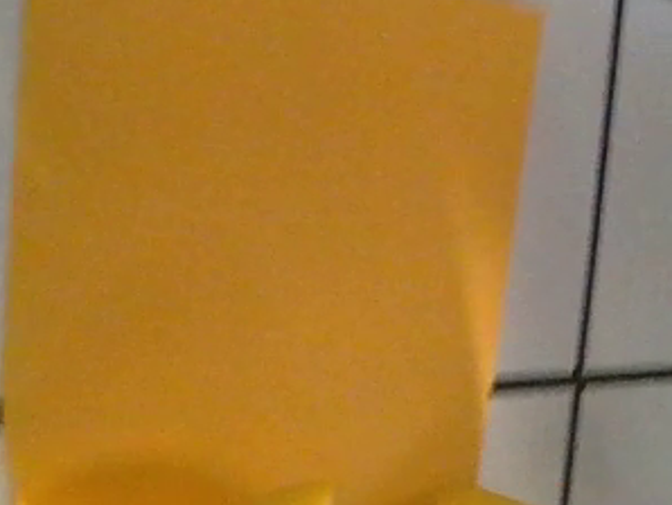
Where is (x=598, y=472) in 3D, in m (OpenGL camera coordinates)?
(0.066, -0.055, -0.223)

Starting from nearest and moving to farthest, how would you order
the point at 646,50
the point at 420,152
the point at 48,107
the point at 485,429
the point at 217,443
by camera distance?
the point at 48,107, the point at 217,443, the point at 420,152, the point at 485,429, the point at 646,50

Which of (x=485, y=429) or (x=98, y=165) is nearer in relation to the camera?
(x=98, y=165)

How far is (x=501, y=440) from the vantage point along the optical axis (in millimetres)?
198

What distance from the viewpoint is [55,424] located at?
0.436 feet

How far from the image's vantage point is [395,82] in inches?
6.55

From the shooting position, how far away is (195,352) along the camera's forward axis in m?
0.146

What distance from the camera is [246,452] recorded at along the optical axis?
0.155 metres

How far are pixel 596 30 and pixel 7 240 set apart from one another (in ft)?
0.463

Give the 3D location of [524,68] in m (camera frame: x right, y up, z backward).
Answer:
(0.040, 0.040, -0.189)

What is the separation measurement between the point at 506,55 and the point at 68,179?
9.7 cm

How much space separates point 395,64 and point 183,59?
0.045 metres

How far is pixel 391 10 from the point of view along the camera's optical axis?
16.4 centimetres

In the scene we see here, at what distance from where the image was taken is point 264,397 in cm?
15.6

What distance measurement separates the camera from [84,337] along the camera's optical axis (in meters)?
0.134

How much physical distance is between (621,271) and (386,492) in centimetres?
8.7

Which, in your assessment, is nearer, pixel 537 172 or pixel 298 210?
pixel 298 210

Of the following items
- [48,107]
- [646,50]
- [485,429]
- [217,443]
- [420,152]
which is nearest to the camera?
[48,107]

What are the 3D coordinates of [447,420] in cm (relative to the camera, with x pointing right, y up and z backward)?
(2.3, -3.4, -18.2)

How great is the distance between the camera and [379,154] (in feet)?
0.544

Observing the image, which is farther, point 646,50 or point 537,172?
point 646,50

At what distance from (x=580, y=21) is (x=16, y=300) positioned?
0.138 m

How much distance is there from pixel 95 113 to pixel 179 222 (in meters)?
0.022
